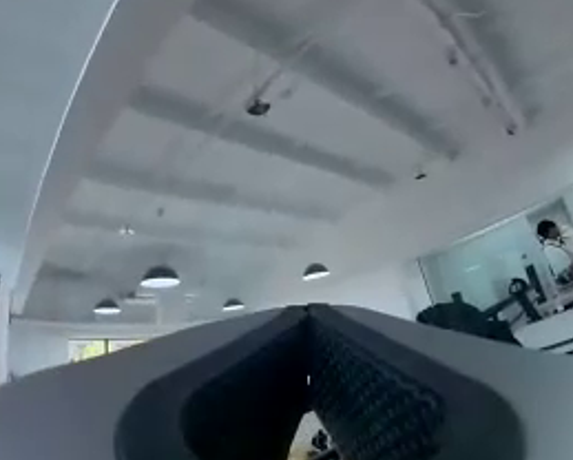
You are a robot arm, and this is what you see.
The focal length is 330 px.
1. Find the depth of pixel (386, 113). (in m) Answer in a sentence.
In camera coordinates, pixel (386, 113) has a depth of 3.546 meters.
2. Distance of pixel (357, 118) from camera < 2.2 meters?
No
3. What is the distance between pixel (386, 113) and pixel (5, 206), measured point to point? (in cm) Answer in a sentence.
The real-world distance between pixel (386, 113) and pixel (5, 206) is approximately 508.2 centimeters.
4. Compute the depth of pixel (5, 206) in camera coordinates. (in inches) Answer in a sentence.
The camera is separated from pixel (5, 206) by 151.6 inches.
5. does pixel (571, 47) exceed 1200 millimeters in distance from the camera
Yes
